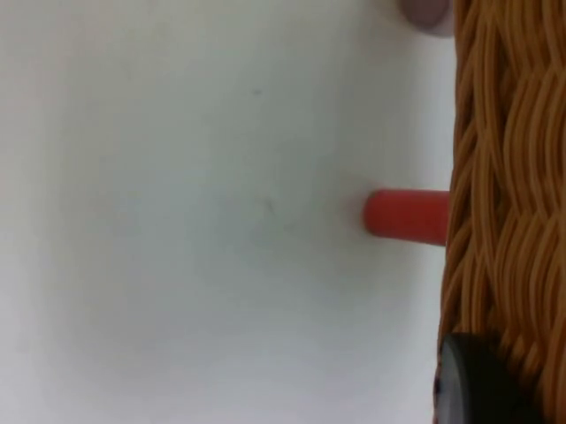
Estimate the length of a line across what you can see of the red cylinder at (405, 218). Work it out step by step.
Actual size ~ 2.7 cm
Endpoints: (404, 239), (407, 190)
Apparent size = sqrt((407 - 404)**2 + (239 - 190)**2) = 49 px
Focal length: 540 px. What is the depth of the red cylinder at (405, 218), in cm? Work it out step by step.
Depth = focal length * actual size / apparent size = 540 * 2.7 / 49 = 29.8 cm
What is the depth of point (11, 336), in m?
0.224
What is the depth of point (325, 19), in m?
0.295
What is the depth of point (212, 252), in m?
0.267
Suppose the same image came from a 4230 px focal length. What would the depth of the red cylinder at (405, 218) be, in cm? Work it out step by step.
Depth = focal length * actual size / apparent size = 4230 * 2.7 / 49 = 233.1 cm
